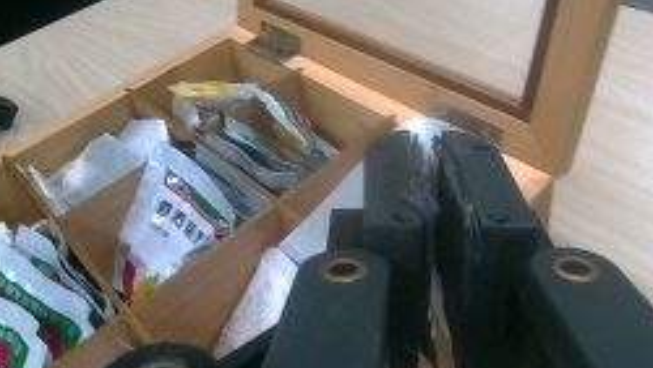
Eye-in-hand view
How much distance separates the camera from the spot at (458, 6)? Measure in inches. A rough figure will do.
10 in

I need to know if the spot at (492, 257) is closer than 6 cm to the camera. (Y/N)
N

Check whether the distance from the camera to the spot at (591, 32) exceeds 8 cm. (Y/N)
Y

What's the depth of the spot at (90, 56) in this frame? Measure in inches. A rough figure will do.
20 in

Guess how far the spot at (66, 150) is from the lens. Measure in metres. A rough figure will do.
0.31 m

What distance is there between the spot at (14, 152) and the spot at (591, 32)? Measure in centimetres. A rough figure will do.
28 cm

